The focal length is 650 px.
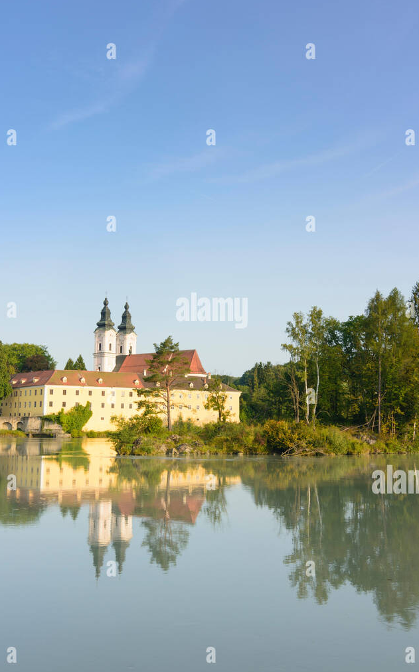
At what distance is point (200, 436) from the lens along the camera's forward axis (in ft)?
140

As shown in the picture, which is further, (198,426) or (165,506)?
(198,426)

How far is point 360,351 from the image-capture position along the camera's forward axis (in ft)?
172

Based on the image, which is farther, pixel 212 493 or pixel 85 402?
pixel 85 402

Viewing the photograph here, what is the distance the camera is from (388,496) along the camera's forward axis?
20.5 meters

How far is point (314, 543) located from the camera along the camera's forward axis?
1311 centimetres

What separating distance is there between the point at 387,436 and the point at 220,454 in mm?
13557

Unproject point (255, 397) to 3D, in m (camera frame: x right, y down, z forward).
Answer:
(4.53, 6.05, 63.74)

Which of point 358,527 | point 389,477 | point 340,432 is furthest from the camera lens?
point 340,432

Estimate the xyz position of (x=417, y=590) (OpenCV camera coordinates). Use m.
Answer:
(3.16, 3.87, 9.89)

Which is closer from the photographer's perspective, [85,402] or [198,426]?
[198,426]

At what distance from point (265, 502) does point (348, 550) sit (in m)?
6.71

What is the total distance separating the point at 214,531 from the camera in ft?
47.6

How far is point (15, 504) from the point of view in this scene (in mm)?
18149

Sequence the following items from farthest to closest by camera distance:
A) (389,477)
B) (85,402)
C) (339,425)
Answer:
(85,402), (339,425), (389,477)

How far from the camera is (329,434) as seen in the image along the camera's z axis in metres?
40.5

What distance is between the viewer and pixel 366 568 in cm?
1117

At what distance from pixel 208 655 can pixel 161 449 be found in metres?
32.2

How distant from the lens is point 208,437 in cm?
4257

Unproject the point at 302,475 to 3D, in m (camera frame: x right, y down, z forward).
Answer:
(3.83, 5.78, 26.89)

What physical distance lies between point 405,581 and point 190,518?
267 inches

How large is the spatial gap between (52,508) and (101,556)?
6.03 metres

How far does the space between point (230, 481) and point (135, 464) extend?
849cm
